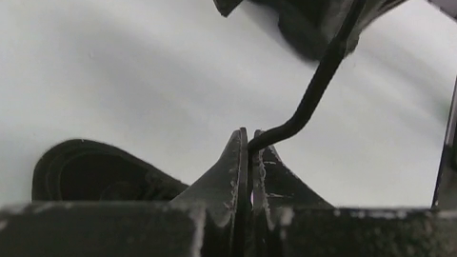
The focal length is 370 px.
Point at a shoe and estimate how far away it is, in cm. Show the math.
Position in the image: (81, 169)
Edge pixels: (34, 169), (158, 169)
Span in pixels = 158 - 34 = 124 px
Physical span ≈ 9.0 cm
Distance from the camera = focal length * physical span / span in pixels = 370 * 9.0 / 124 = 26.9 cm
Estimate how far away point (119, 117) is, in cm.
37.2
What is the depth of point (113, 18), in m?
0.43
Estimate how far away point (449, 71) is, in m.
0.61
